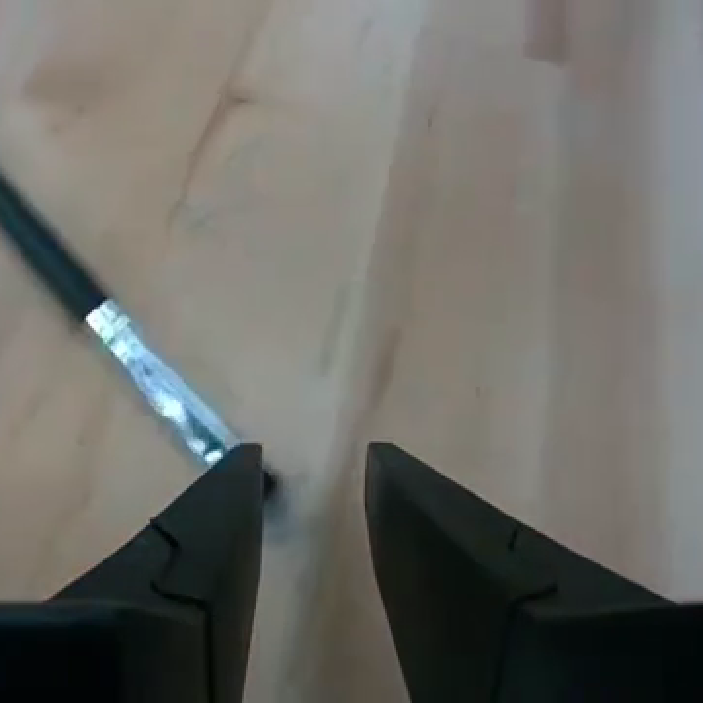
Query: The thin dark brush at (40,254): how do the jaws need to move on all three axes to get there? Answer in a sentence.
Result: The gripper-frame move from the fingertips to the thin dark brush at (40,254) is 5.4 cm to the left, 3.2 cm up and 2.7 cm forward.
